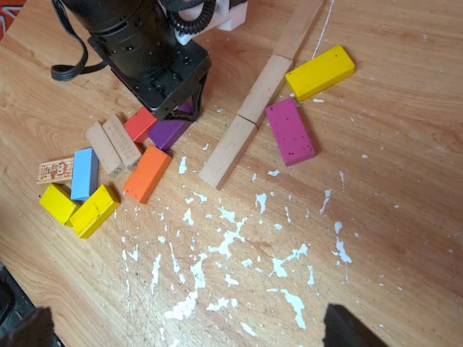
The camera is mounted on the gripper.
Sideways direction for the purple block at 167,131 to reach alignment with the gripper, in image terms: right.
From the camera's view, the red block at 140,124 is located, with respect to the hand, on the left.
